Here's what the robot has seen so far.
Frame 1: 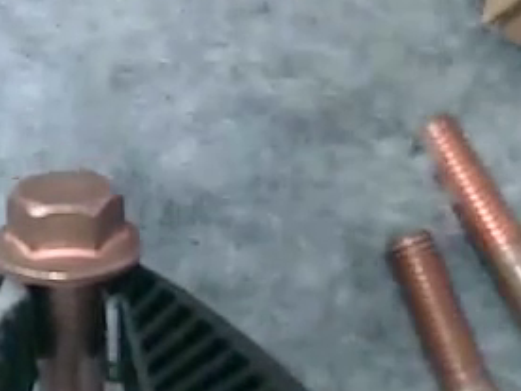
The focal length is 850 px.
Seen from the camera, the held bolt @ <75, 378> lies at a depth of 11.7 cm.
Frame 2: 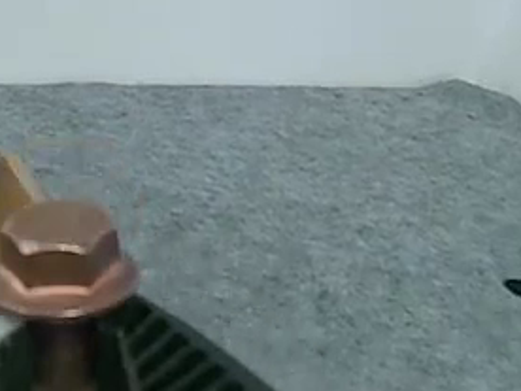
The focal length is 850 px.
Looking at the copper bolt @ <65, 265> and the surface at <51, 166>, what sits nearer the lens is the copper bolt @ <65, 265>.
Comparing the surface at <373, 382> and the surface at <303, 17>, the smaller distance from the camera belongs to the surface at <373, 382>.
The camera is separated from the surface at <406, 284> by 46.0 cm.
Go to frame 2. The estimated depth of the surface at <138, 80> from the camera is 56.8 cm.
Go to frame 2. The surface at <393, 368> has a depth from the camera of 39.9 cm.
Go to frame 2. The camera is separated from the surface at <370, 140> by 59.4 cm.
